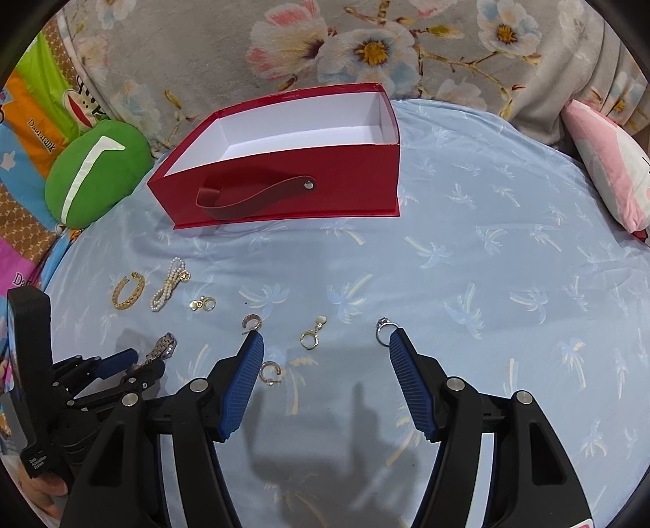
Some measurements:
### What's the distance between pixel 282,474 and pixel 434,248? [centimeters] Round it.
25 cm

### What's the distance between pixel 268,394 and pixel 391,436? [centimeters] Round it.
10 cm

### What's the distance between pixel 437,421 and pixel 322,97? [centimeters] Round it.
47 cm

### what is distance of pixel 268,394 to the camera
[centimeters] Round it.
17 cm

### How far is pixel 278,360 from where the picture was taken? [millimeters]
191 mm

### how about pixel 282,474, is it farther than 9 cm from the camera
yes

